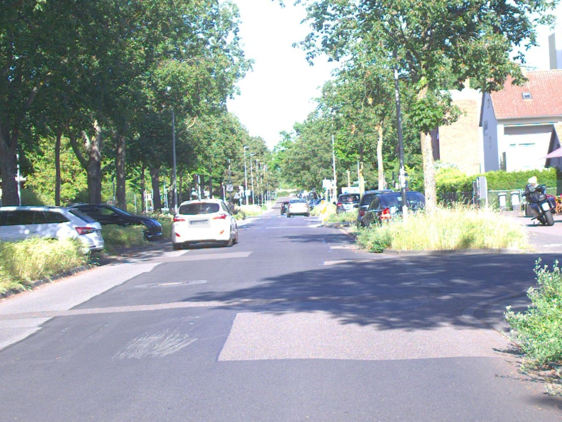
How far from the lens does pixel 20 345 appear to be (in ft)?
50.1

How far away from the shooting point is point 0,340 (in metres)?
16.0

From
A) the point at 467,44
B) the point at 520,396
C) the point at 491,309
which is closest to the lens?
the point at 520,396

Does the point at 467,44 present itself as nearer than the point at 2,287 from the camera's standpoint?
No

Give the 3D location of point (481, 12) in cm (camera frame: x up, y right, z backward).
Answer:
(460, 470, -3312)

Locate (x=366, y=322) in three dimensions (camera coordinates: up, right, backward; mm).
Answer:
(-1271, 985, -16301)

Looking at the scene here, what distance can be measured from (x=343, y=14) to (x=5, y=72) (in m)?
9.94

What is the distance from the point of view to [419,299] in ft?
63.0

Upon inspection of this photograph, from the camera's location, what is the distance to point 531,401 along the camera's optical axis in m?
10.1

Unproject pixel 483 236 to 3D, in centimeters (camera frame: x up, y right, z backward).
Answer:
(-56, 448, -3122)

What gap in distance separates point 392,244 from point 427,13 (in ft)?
18.7

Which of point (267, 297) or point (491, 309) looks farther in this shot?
point (267, 297)

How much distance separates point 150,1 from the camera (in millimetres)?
34406

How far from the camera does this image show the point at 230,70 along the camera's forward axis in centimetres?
5463

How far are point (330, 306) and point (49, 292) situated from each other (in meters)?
7.82

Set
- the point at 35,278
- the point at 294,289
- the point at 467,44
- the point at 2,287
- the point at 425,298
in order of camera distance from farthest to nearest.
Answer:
1. the point at 467,44
2. the point at 35,278
3. the point at 2,287
4. the point at 294,289
5. the point at 425,298

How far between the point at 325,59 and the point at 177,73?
61.7 feet

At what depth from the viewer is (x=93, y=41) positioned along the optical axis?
35087 mm

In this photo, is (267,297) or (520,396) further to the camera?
(267,297)

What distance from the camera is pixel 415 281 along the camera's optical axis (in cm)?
2231

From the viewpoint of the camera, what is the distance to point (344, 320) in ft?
54.3

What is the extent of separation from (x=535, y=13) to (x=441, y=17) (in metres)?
2.83

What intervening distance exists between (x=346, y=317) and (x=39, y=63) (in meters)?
21.9
